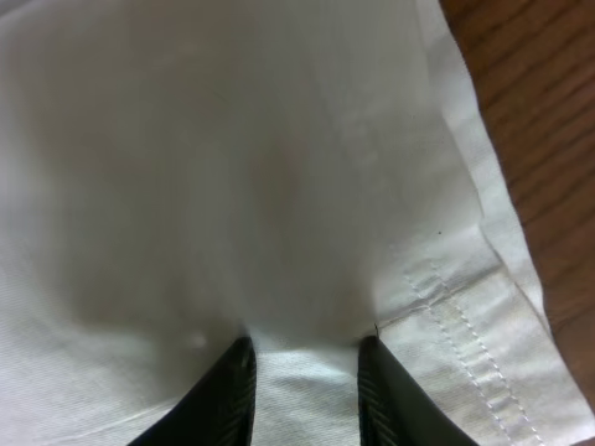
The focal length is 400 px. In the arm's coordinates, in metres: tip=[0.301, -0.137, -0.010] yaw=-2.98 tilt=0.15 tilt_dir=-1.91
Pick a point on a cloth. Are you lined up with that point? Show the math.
Cloth: pixel (206, 169)
Going straight down, the gripper lands at: (304, 360)
Offset right in the picture ≈ -0.021 m
Offset up in the picture ≈ 0.047 m
Picture right, in the arm's axes = (cos(yaw), sin(yaw)) = (cos(-2.98), sin(-2.98)) = (-0.987, -0.161)
Picture up, in the arm's axes = (-sin(yaw), cos(yaw)) = (0.161, -0.987)
Move = offset right * picture right + offset up * picture up = -0.021 * (-0.987, -0.161) + 0.047 * (0.161, -0.987) = (0.028, -0.043) m
New position = tip + move = (0.301, -0.137) + (0.028, -0.043) = (0.329, -0.180) m
Length of the move = sqrt(0.028^2 + (-0.043)^2) = 0.051 m
Lined up (within 0.02 m)? 0.051 >= 0.02, so no
